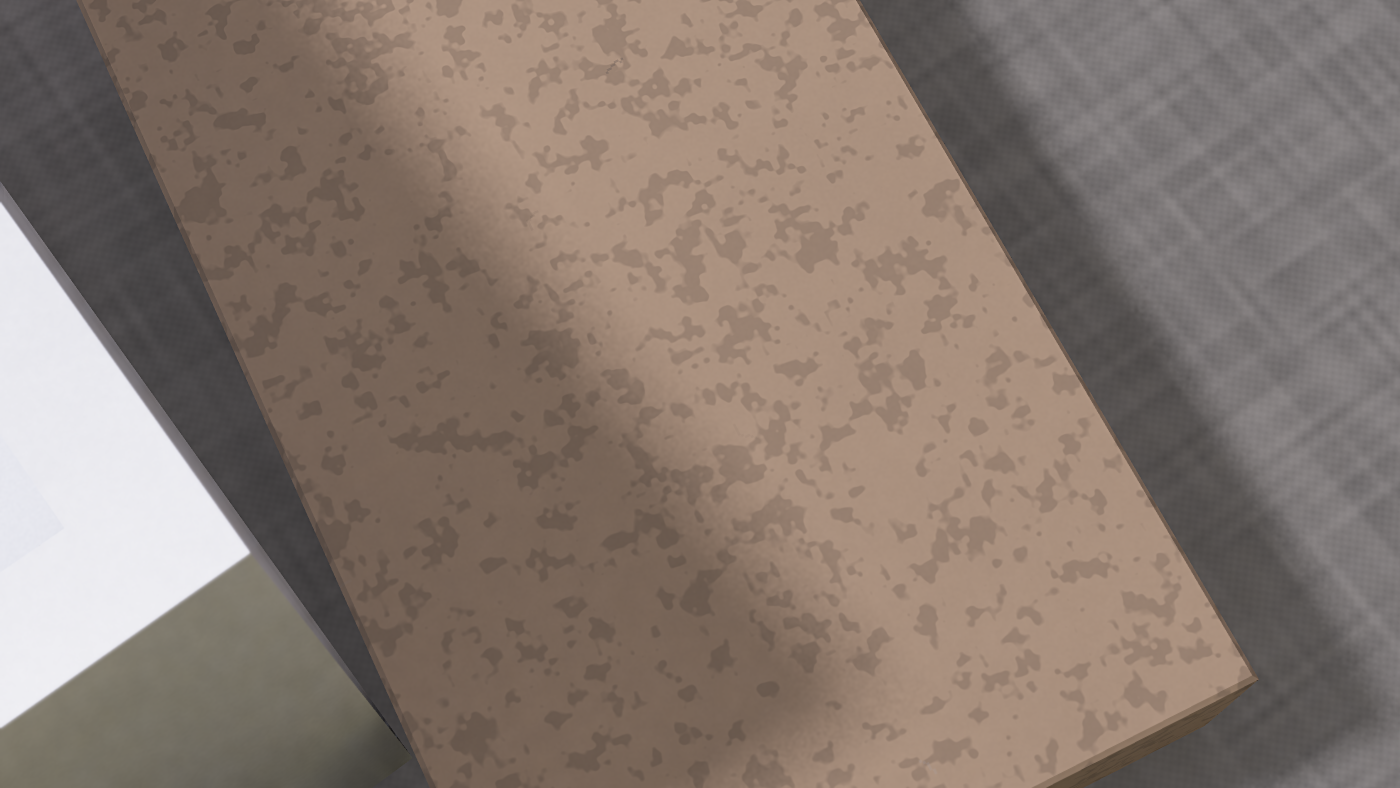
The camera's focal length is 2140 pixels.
Estimate the distance between the camera and point <886, 13>.
37 centimetres
Would point <1175, 511> be farther from the viewpoint than point <290, 785>?
Yep
Depth of point <371, 175> from the viewer?
32 centimetres
Compute the depth of point <8, 521> in camera coordinates.
34 centimetres
I'd like the distance from the camera to point <995, 737>.
29 centimetres
Estimate how far point <290, 785> lies from point <1175, 511> in the physical scene.
14 centimetres
How far is point <1162, 97> from me, looking through this camera?
36 centimetres
